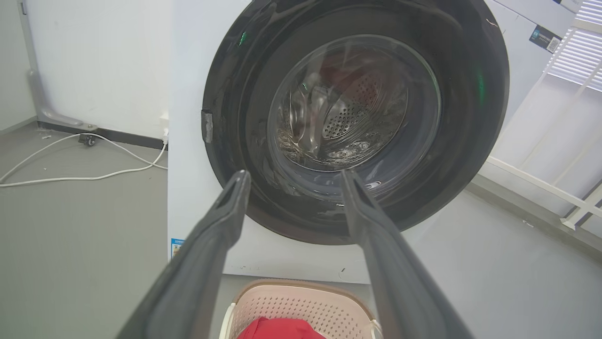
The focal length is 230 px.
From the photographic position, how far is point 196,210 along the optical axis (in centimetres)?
46.8

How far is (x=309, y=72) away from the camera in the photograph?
38.4cm

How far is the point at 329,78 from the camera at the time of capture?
0.412 metres

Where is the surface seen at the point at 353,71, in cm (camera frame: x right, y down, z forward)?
(9.3, -15.7, 39.9)

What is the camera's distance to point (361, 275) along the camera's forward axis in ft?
2.124

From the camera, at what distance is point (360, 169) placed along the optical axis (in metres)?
0.516

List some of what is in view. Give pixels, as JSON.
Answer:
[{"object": "basket", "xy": [301, 302]}]

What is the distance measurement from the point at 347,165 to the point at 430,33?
0.284 metres

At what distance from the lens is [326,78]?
0.411 metres

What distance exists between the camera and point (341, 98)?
44.4cm

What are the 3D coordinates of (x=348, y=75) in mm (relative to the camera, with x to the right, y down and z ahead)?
(86, -154, 408)

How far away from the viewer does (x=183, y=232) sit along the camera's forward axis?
0.500 m
